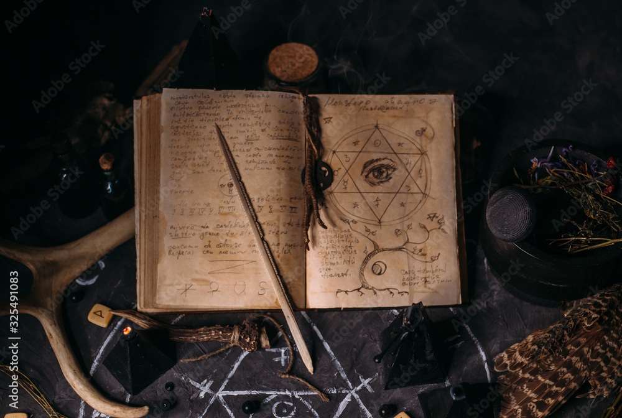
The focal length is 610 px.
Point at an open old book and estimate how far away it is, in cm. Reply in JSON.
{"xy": [269, 154], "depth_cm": 56.1}
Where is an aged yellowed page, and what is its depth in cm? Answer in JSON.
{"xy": [214, 201], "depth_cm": 56.1}
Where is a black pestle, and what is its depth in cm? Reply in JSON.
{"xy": [510, 214], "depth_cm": 49.6}
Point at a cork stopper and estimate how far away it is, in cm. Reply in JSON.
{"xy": [292, 62], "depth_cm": 60.0}
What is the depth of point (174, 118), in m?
0.565
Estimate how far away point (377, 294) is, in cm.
55.6
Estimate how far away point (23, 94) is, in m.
0.548
